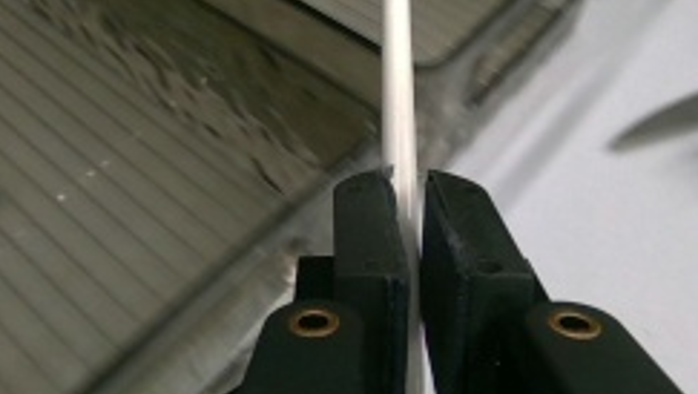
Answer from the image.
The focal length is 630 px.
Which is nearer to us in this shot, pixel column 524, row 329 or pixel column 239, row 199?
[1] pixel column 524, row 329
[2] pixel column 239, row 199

1

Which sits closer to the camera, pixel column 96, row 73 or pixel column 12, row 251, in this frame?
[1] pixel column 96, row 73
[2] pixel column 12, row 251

2

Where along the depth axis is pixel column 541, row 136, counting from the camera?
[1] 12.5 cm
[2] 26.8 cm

2

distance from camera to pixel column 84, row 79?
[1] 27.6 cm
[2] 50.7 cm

1

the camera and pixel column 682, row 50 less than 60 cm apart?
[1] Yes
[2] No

1

